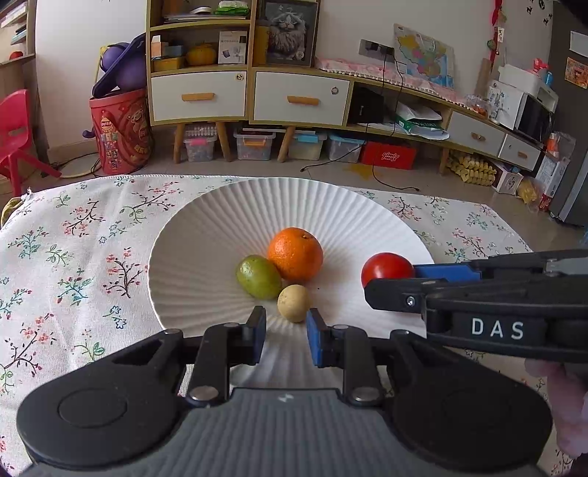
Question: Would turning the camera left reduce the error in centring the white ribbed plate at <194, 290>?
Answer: Yes

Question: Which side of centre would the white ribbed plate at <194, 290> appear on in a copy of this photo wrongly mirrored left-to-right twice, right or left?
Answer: Left

